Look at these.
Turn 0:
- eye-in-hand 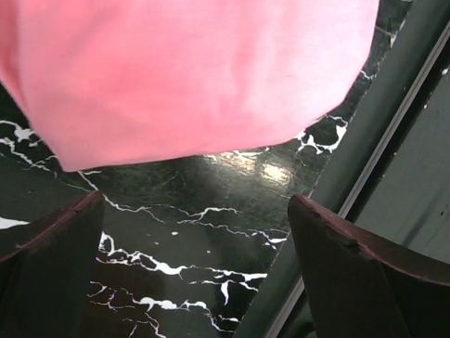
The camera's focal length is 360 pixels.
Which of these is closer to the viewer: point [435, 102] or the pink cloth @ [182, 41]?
the pink cloth @ [182, 41]
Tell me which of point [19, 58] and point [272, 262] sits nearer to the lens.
point [19, 58]
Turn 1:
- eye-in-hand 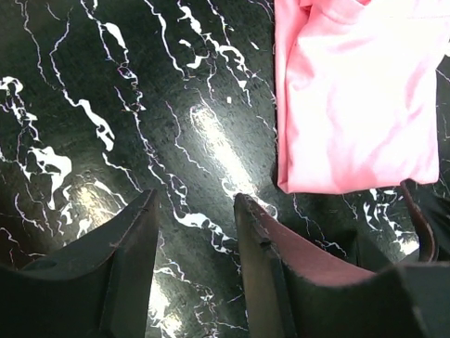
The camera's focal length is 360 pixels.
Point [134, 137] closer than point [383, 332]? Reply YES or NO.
NO
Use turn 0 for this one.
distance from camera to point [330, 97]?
about 0.215 metres
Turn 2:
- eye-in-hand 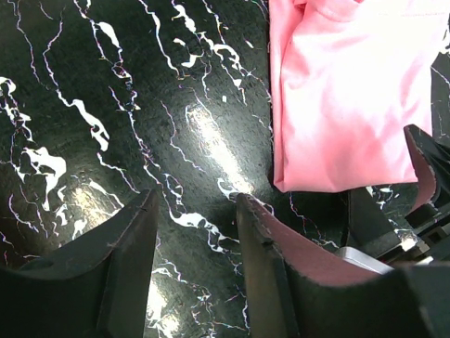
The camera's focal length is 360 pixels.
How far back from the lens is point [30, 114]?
about 0.303 metres
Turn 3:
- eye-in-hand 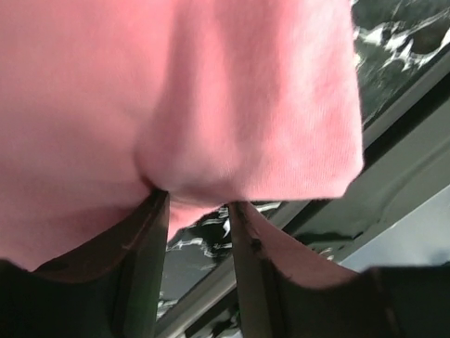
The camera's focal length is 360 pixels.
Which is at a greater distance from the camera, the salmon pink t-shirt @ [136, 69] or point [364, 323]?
the salmon pink t-shirt @ [136, 69]
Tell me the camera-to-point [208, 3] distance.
about 0.097 metres
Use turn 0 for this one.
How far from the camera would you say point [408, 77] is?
about 0.246 metres
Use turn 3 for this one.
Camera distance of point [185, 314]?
about 0.343 metres
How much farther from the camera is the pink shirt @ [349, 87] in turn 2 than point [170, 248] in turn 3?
0.146 metres
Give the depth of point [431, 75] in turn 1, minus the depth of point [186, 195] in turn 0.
0.139 metres
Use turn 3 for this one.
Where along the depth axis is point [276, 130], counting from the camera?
about 0.115 metres
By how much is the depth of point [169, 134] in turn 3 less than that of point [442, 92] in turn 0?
0.131 metres
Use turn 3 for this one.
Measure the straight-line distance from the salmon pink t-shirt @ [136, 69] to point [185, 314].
about 0.290 metres
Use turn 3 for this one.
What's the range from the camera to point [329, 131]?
about 0.120 metres
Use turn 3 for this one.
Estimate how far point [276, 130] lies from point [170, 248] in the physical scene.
about 0.133 metres
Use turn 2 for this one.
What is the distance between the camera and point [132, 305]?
about 0.103 metres
